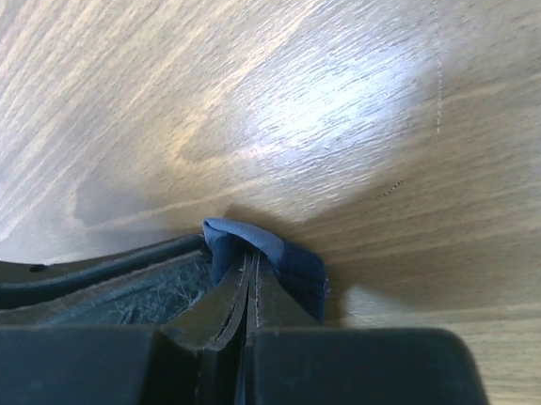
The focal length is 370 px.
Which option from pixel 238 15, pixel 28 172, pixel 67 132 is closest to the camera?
pixel 238 15

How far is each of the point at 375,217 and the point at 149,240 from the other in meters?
0.120

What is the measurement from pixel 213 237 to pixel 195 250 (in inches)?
0.46

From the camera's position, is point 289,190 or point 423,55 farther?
point 289,190

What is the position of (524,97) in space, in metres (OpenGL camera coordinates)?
(0.059, 0.024, -0.086)

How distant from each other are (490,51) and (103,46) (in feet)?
0.449

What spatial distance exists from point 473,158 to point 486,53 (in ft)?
0.083

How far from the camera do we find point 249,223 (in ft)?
0.485

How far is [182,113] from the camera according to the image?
143 mm

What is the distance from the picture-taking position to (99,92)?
0.163 metres

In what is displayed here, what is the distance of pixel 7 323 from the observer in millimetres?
126

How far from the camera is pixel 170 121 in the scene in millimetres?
148

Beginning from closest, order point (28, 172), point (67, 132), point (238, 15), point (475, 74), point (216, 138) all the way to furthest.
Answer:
point (475, 74) < point (238, 15) < point (216, 138) < point (67, 132) < point (28, 172)

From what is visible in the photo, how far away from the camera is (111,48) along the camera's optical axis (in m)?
0.148

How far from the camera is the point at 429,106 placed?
98 millimetres

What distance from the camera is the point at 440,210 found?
0.350 feet

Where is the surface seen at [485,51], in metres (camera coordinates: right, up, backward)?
(0.050, 0.035, -0.087)

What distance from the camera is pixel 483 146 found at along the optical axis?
9.5cm

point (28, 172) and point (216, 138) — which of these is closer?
point (216, 138)

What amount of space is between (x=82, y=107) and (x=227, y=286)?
0.123 m

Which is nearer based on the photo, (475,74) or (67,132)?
(475,74)

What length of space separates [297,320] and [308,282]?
5.7cm

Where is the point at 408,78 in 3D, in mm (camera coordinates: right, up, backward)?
(36, 32, -98)
